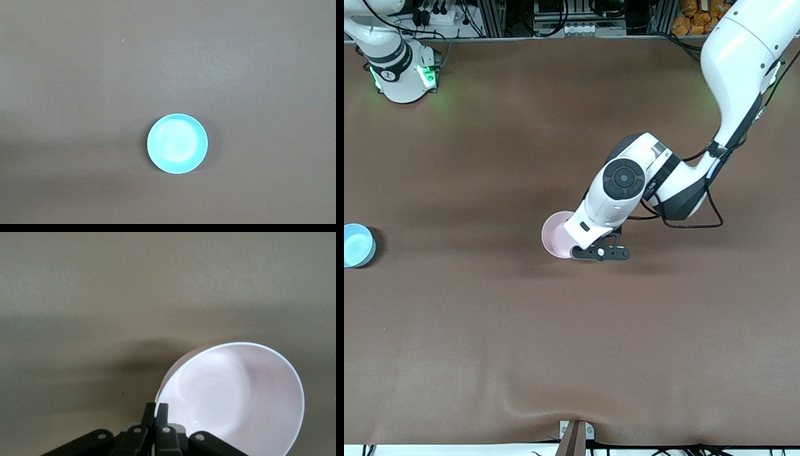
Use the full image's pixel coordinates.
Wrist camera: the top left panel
Input: Estimate the blue bowl at (178, 143)'s real width, not how big it looks in the image. Report lengths in cm. A rough figure will do. Just the number.
Output: 12
Input: If I'm looking through this camera, how far away is the blue bowl at (178, 143) (cm)? A rough figure will do. Just the number.
Output: 63
